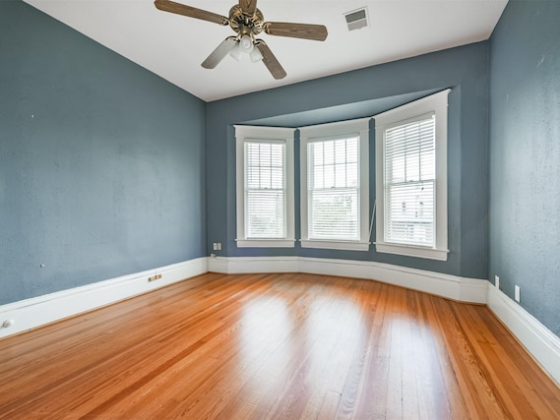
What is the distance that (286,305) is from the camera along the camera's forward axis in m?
3.02

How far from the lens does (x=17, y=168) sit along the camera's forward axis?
2.50 m

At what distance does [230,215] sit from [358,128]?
2581 millimetres

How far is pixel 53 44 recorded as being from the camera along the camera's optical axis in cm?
276

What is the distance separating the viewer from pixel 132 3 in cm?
252

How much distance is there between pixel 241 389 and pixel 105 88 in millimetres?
3547

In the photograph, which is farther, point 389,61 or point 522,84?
point 389,61

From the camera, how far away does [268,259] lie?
455cm

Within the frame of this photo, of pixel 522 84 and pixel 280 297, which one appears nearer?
pixel 522 84

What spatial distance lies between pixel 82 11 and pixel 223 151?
2.39 metres

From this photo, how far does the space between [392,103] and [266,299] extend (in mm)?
3118

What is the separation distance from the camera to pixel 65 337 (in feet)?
7.83

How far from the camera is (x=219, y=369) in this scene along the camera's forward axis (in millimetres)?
1822

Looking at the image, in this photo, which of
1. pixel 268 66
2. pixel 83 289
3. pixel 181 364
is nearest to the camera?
pixel 181 364

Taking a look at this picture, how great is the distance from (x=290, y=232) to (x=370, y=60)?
2.81 metres

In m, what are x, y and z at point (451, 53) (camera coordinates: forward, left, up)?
(3.04, -2.07, 1.89)

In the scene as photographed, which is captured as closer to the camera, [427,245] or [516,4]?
[516,4]

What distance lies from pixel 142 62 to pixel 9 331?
329 centimetres

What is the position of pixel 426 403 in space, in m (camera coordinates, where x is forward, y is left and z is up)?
(1.44, -0.84, -1.10)

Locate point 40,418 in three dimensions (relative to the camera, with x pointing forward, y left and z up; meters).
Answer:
(1.45, 1.27, -1.11)

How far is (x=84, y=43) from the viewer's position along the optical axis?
3.01 meters

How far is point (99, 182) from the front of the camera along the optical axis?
3.15 m

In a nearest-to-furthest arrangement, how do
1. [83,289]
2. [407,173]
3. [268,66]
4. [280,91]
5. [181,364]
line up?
[181,364] < [268,66] < [83,289] < [407,173] < [280,91]
